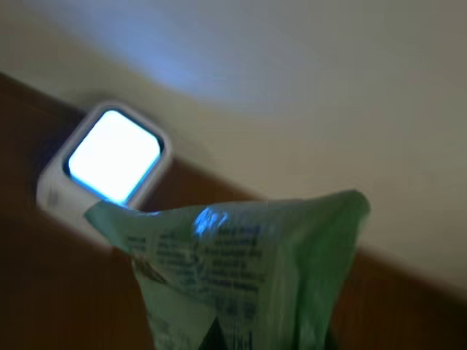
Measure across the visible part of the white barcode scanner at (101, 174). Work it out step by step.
Real span: about 14.6 cm
Opposite edges: (64, 224), (145, 117)
Span in the image = sqrt((145 - 64)^2 + (224 - 117)^2) = 134 px
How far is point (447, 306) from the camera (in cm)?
59.2
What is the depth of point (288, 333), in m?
0.067
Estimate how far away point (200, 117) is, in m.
0.403
